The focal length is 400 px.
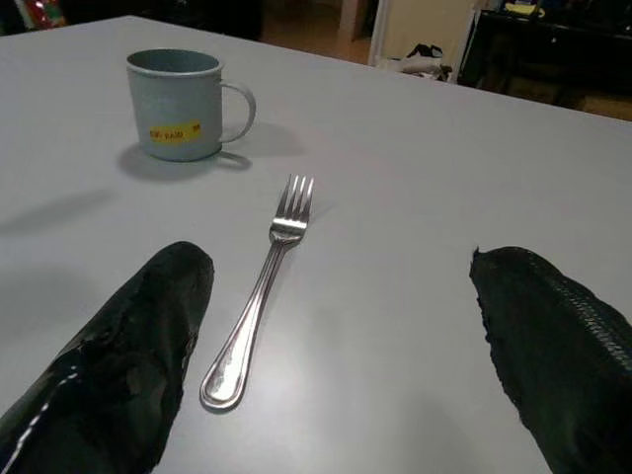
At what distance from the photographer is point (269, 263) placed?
26.1 centimetres

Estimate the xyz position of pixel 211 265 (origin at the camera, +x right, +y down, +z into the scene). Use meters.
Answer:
(-0.027, 0.008, 0.105)

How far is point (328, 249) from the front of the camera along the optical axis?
0.923 feet

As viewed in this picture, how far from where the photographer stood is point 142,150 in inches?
14.32

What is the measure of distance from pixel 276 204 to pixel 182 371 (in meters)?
0.244

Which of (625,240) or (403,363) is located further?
(625,240)

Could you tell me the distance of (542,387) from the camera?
73 millimetres

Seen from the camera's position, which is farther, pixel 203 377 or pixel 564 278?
pixel 203 377

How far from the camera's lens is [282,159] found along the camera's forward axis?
38.0cm

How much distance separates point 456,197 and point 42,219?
0.326 m

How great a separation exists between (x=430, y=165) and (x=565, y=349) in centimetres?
35.3

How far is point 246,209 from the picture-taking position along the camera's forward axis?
31.0 cm

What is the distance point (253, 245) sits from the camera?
27.7cm

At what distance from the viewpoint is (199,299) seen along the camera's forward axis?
0.093m

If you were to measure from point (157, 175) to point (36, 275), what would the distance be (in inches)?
5.01

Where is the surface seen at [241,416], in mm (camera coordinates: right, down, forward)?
(-33, 84, 183)

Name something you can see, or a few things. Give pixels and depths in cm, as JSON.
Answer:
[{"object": "fork handle", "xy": [241, 337], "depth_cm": 21.5}]

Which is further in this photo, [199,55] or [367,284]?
[199,55]
